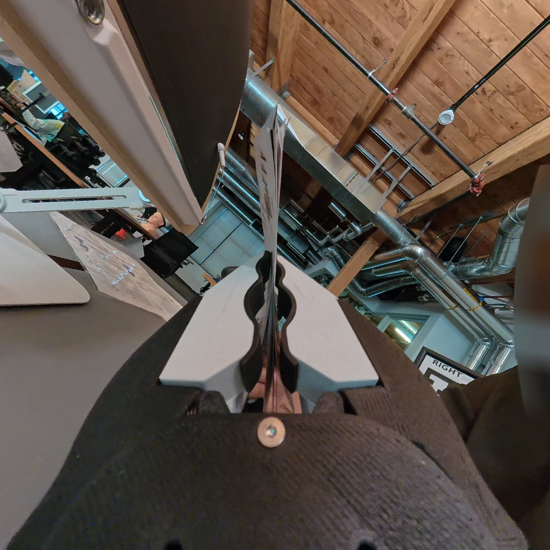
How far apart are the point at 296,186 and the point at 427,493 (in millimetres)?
5105

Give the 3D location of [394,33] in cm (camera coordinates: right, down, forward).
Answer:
(106.3, -214.5, 204.6)

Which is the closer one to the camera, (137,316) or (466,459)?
(466,459)

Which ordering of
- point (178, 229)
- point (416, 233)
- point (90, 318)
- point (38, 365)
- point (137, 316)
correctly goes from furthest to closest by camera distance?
point (416, 233) > point (137, 316) > point (178, 229) > point (90, 318) > point (38, 365)

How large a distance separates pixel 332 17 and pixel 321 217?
115.66 inches

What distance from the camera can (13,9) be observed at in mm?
69

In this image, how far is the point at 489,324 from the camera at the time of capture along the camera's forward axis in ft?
8.44

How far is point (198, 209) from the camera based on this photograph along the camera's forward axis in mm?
225

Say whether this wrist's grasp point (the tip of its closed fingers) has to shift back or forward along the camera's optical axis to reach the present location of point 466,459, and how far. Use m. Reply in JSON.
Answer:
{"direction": "back", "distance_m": 0.103}

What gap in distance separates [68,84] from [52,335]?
15.6cm

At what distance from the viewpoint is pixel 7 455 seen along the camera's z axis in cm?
9.1

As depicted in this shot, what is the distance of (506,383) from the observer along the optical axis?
0.37 m

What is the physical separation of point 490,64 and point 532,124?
0.59 meters

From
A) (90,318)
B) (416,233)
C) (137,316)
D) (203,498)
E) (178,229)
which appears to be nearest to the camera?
(203,498)

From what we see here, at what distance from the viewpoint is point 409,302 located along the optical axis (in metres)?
3.87

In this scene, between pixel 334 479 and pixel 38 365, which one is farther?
pixel 38 365

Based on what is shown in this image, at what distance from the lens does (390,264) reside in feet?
10.28

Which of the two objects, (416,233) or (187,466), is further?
(416,233)

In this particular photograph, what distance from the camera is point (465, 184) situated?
2.22 m

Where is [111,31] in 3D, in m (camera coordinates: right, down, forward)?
(-0.055, -0.081, 0.077)

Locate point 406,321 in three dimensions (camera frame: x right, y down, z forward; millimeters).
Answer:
(2288, 818, 4029)

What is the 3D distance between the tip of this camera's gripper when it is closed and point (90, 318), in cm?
19.4

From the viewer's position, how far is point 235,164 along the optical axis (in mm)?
4932

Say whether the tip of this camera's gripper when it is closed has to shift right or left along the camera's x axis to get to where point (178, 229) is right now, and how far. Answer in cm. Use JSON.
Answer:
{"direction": "left", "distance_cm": 11.3}

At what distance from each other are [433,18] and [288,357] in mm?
2543

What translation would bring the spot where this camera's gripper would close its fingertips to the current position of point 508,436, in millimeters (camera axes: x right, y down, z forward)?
(319, 235, 163)

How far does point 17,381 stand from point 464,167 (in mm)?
2610
